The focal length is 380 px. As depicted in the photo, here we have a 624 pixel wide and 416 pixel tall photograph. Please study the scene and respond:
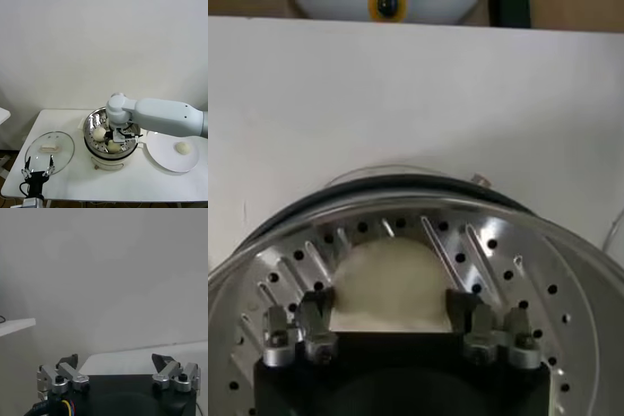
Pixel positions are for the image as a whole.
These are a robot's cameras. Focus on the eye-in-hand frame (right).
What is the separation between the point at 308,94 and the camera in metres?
0.358

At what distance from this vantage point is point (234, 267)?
0.622 ft

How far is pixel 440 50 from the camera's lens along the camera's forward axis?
373 mm

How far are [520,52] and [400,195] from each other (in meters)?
0.284

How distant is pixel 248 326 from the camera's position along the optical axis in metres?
0.239

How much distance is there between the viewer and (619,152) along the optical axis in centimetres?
41.8

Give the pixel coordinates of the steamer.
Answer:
[570,262]

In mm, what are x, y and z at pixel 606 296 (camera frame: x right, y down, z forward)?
(117, 55, 247)

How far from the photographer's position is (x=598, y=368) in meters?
0.275

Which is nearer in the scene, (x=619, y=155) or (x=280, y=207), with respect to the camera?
(x=280, y=207)

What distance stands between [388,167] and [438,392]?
0.274 metres

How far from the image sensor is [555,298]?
267mm

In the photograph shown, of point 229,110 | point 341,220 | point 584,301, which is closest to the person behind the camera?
point 341,220

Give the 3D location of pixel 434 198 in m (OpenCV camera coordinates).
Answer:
(0.008, -0.004, 0.170)

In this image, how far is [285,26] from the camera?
345mm

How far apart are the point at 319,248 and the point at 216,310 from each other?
0.081 metres

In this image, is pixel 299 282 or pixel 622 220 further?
pixel 622 220

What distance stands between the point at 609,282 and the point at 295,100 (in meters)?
0.303
